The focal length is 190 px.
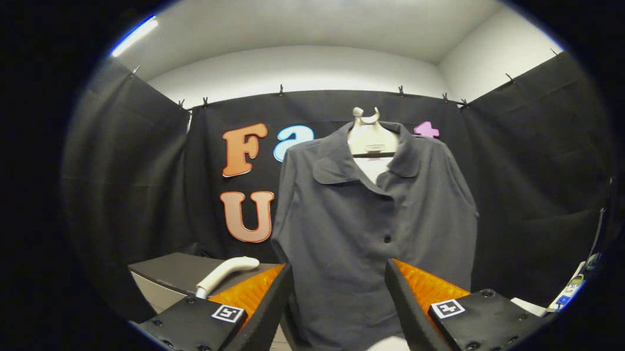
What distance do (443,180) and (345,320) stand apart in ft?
1.40

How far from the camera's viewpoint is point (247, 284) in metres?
0.10

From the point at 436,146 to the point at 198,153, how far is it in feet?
4.27

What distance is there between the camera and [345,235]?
1.108 feet

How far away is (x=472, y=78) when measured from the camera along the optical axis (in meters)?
1.04

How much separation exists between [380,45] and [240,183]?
6.575 feet

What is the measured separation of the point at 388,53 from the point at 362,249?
220.5 cm

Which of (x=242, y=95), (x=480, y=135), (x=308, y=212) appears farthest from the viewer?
(x=242, y=95)

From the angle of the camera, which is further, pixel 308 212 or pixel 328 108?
pixel 328 108

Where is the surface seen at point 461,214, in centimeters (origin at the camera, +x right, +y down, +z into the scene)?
(34.4, 10.1, 33.9)

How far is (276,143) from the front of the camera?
3.679 feet

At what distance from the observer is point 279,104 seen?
3.919 feet

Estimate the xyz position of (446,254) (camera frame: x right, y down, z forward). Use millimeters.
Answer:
(290, 199, 312)

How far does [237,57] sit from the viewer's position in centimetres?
149.0

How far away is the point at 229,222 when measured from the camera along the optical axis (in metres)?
1.02

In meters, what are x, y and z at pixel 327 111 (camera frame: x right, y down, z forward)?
(0.087, -0.473, 1.160)

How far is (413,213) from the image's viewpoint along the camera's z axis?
1.119ft

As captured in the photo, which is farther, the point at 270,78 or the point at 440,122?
the point at 270,78

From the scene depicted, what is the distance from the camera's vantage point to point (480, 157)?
3.137 feet

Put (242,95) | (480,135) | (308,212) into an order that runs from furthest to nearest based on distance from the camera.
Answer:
(242,95) → (480,135) → (308,212)

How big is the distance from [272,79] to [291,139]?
0.72 metres

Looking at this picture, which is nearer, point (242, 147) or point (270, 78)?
point (242, 147)

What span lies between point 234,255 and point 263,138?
2.716 feet
